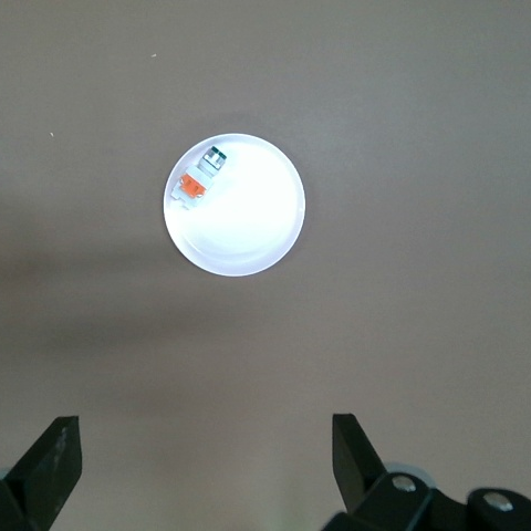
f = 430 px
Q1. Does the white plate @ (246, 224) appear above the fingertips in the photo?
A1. Yep.

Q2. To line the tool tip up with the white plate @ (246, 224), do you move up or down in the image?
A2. Up.

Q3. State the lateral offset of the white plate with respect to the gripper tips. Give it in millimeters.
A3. Right 30 mm.

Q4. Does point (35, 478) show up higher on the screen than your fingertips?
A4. Nope.

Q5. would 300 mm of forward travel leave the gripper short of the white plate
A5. Yep.

